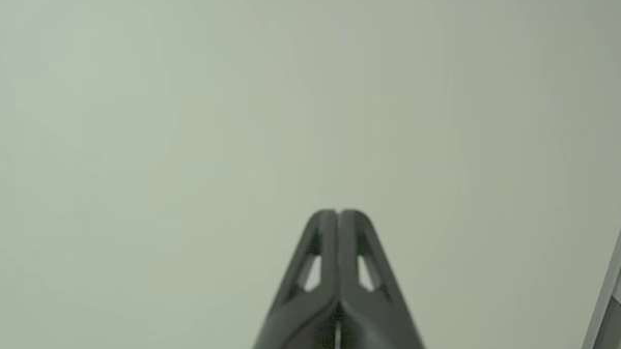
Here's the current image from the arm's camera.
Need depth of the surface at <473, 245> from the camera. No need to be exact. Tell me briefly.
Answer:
The estimated depth of the surface at <473, 245> from the camera is 33 inches.
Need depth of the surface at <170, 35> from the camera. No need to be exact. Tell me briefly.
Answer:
The estimated depth of the surface at <170, 35> from the camera is 28 inches.
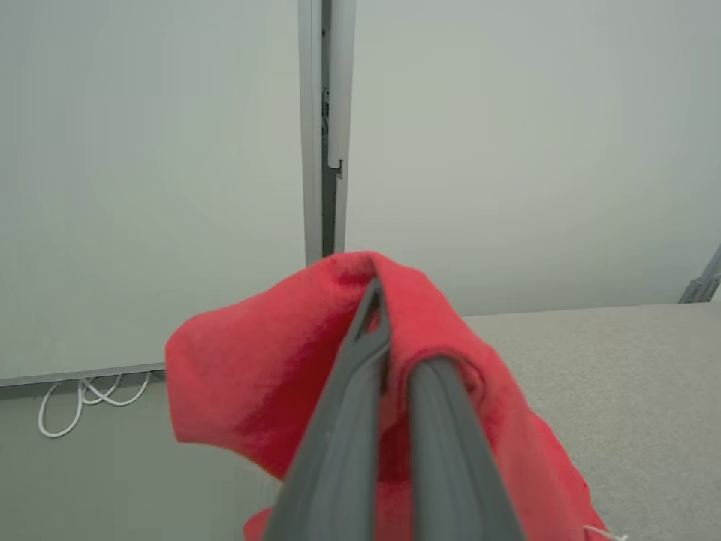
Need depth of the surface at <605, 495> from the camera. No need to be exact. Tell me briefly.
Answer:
The estimated depth of the surface at <605, 495> from the camera is 12 inches.
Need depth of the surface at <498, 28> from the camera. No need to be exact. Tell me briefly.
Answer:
The estimated depth of the surface at <498, 28> from the camera is 21 inches.
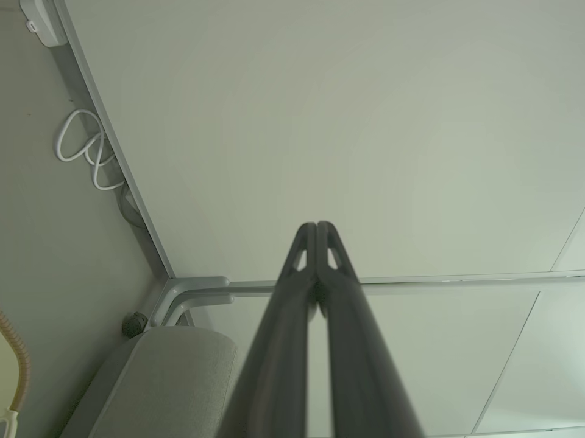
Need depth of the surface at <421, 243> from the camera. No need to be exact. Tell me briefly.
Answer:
The estimated depth of the surface at <421, 243> from the camera is 32 inches.
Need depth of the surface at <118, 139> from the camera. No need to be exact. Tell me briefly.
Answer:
The estimated depth of the surface at <118, 139> from the camera is 29 inches.
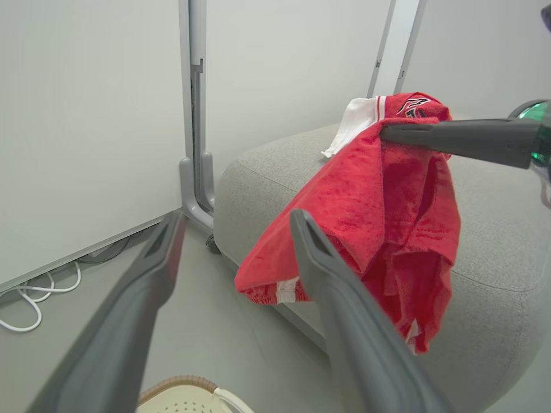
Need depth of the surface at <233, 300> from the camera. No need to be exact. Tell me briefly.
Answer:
The estimated depth of the surface at <233, 300> from the camera is 27 inches.
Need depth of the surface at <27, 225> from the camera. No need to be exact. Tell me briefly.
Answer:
The estimated depth of the surface at <27, 225> from the camera is 21 inches.
